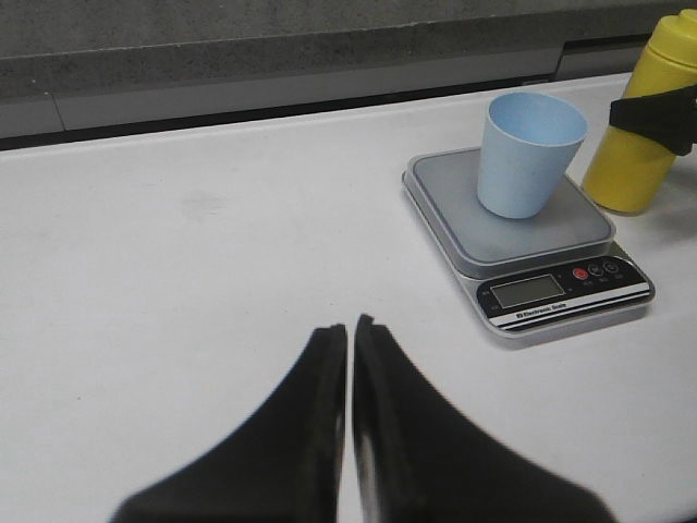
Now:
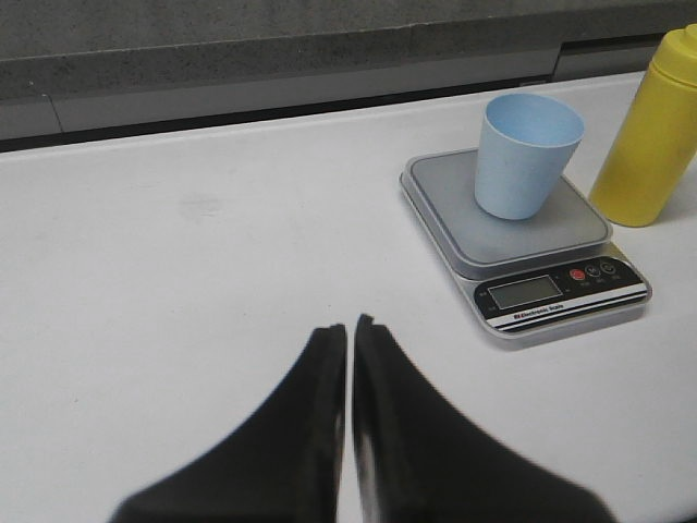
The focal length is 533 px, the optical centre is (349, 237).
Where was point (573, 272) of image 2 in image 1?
[576, 272]
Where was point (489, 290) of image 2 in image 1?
[492, 289]
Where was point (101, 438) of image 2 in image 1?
[104, 436]
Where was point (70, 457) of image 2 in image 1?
[73, 455]
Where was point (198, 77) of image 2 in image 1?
[200, 76]
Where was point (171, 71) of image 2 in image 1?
[173, 69]
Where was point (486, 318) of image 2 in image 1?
[488, 317]
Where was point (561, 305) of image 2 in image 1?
[564, 304]
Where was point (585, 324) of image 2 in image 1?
[587, 323]
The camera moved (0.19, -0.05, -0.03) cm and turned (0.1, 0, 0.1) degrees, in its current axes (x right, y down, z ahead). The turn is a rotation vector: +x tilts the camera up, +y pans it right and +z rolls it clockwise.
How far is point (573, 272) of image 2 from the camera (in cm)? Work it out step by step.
Match in image 1: (576, 272)
Lens distortion: small
Corrected for the turn = (576, 272) rotated by (-0.1, 0, -0.1) degrees = (576, 273)
Shift in x = 576 − 573 = 3 px, too small to triangulate
Depth ≈ 43.1 cm
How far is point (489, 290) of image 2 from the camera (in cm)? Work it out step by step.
Match in image 1: (492, 289)
Lens distortion: small
Corrected for the turn = (492, 289) rotated by (-0.1, 0, -0.1) degrees = (492, 290)
Shift in x = 492 − 489 = 3 px, too small to triangulate
Depth ≈ 41.4 cm
